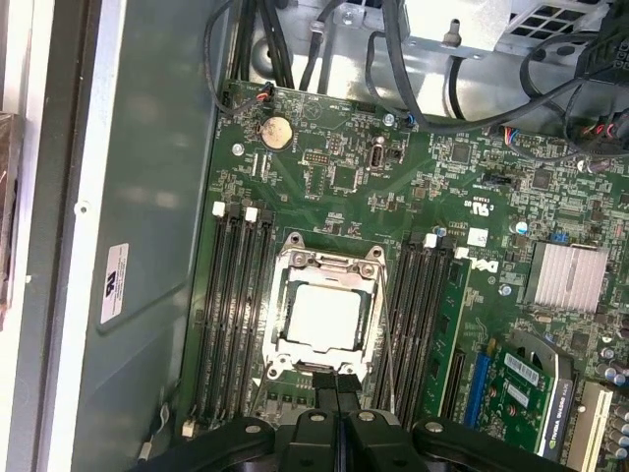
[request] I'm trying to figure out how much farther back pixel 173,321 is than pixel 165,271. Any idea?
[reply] ~32 millimeters.
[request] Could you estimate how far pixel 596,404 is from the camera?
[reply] ~266 millimeters.
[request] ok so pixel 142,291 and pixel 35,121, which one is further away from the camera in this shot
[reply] Pixel 35,121.
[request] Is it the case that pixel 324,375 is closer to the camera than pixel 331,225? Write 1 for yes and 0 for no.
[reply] 1
